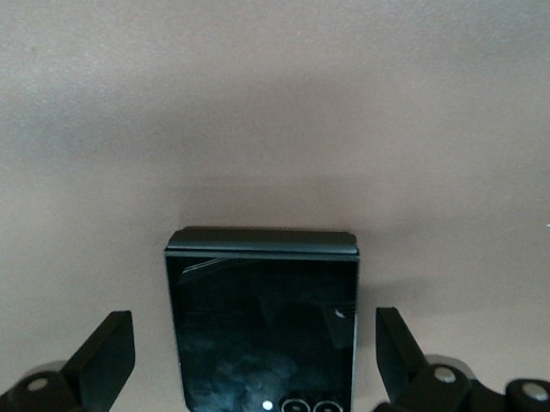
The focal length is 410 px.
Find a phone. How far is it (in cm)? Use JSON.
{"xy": [264, 298], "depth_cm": 15.0}
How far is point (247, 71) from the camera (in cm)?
14.4
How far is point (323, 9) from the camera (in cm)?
13.7
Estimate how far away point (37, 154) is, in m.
0.16
